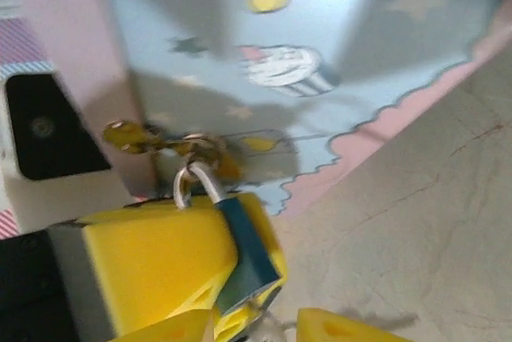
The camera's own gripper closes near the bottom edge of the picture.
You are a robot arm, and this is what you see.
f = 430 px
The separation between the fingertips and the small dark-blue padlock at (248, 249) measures 1.9 cm.
